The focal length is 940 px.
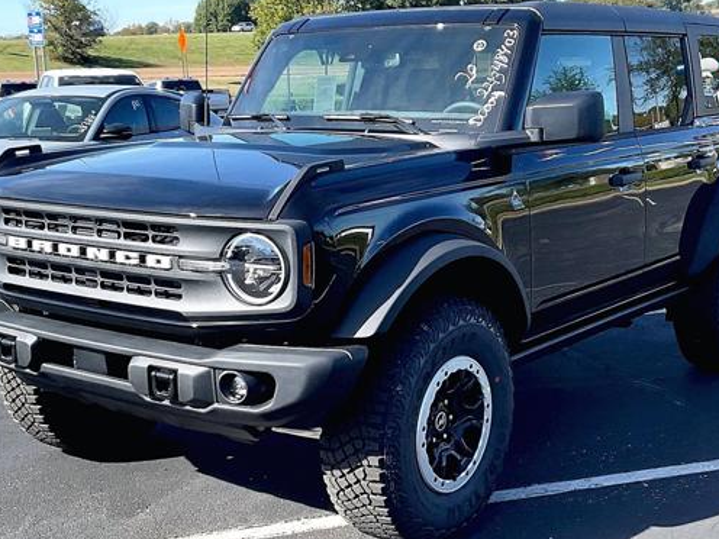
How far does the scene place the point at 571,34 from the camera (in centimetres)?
447

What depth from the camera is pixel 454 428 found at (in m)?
3.60

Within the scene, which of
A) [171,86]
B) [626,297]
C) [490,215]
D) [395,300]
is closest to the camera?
[395,300]

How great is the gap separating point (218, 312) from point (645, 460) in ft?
7.79

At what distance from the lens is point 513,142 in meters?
3.95

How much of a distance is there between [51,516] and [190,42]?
6226 cm

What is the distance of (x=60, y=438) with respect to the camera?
4.30 m

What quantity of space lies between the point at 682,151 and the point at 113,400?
11.0 ft

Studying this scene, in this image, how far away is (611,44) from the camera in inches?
187

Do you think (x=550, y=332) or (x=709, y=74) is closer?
(x=550, y=332)

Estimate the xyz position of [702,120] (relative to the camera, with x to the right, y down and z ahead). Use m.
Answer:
(1.99, -0.86, 5.43)

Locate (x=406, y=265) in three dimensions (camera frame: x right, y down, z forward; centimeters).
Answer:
(16, -1, 326)

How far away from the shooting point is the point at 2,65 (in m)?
60.0

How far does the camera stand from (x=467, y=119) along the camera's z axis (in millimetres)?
4083

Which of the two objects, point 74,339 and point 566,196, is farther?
point 566,196

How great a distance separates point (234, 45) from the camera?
64.2 metres

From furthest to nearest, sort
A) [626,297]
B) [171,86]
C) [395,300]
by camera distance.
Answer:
[171,86] > [626,297] > [395,300]

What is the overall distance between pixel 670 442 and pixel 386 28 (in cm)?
246

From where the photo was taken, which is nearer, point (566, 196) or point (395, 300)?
point (395, 300)

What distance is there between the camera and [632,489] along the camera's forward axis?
160 inches

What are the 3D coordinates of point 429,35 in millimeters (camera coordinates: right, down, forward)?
(328, -1092, 4372)

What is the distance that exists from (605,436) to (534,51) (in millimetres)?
1936

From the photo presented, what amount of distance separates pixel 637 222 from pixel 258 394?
8.21 feet
